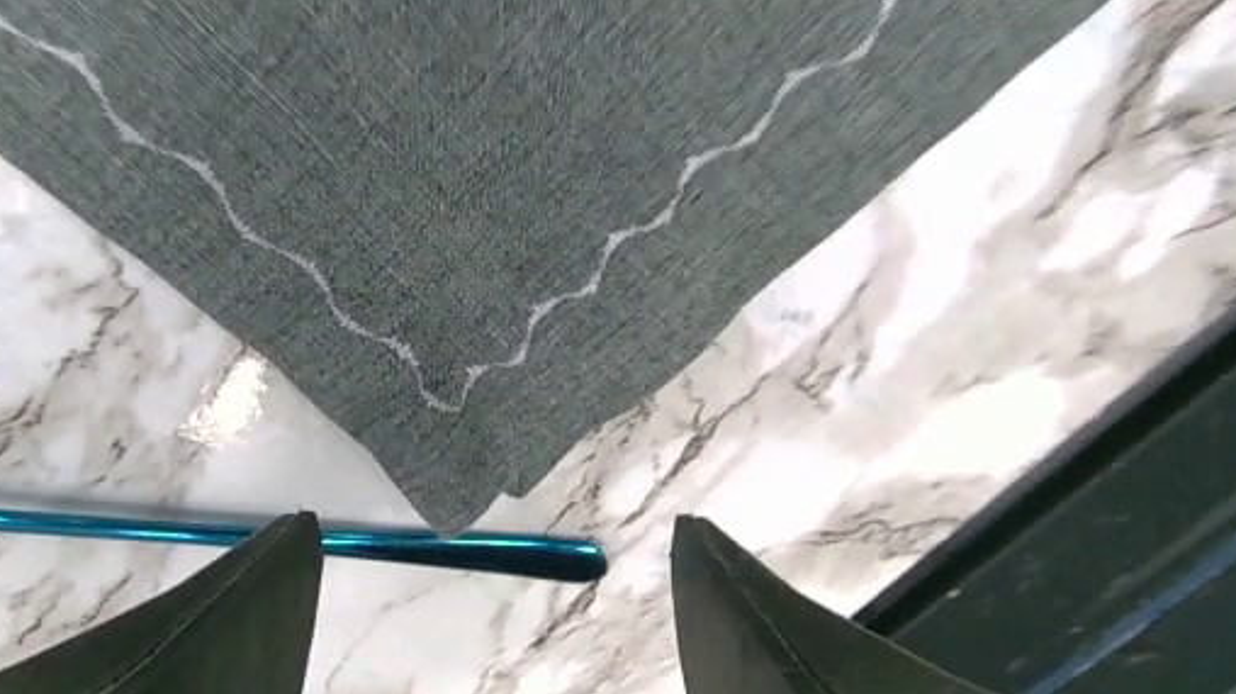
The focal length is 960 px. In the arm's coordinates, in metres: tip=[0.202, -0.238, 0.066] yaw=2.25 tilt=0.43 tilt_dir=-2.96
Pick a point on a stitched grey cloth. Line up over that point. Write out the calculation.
Stitched grey cloth: pixel (470, 110)
Spot straight below the gripper: (448, 390)
Gap right in the picture ≈ 0.006 m
Gap up in the picture ≈ 0.054 m
Picture right, in the arm's axes = (cos(yaw), sin(yaw)) = (cos(2.25), sin(2.25)) = (-0.628, 0.778)
Picture up, in the arm's axes = (-sin(yaw), cos(yaw)) = (-0.778, -0.628)
Move = gap right × picture right + gap up × picture up = 0.006 × (-0.628, 0.778) + 0.054 × (-0.778, -0.628) = (-0.046, -0.029) m
Target = tip + move = (0.202, -0.238) + (-0.046, -0.029) = (0.156, -0.267) m
Distance to move = √((-0.046)² + (-0.029)²) = 0.054 m
Lined up to begin with (within 0.02 m)? 0.054 ≥ 0.02, so no
